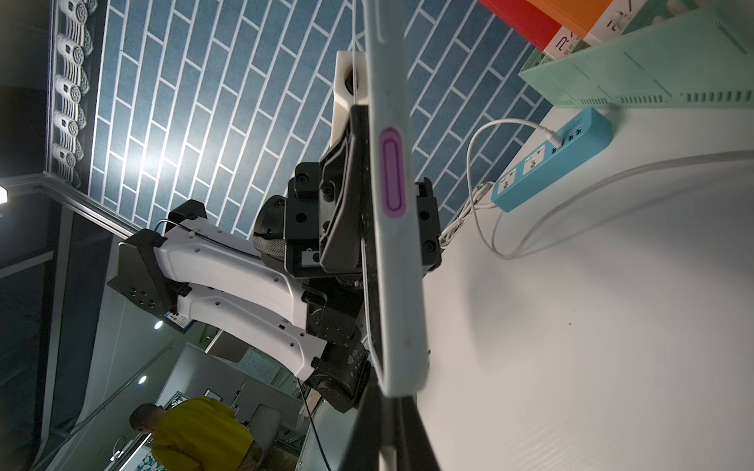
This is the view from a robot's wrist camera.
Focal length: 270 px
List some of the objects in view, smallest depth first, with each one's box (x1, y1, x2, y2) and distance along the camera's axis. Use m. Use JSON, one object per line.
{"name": "blue power strip", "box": [491, 107, 612, 212], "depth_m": 0.295}
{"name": "white cable", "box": [457, 118, 562, 259], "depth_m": 0.318}
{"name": "red book", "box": [479, 0, 580, 59], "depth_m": 0.333}

